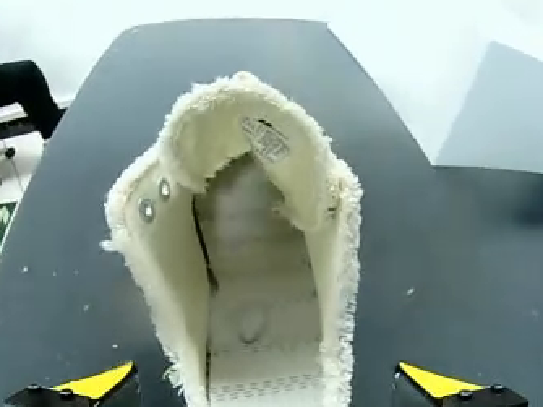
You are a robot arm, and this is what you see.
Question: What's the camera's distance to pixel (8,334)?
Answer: Its depth is about 168 millimetres.

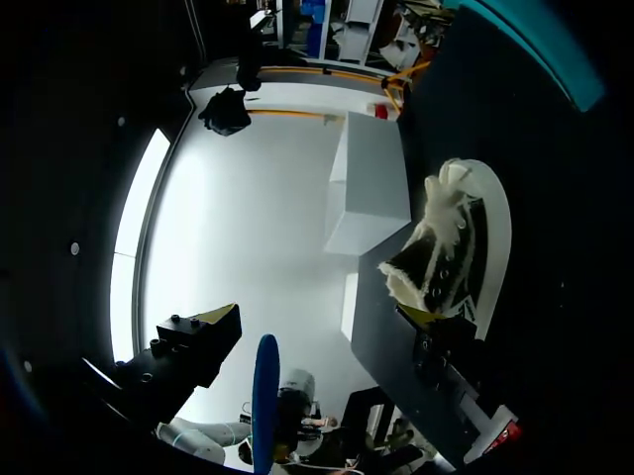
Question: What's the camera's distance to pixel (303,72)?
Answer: Its depth is about 1717 millimetres.

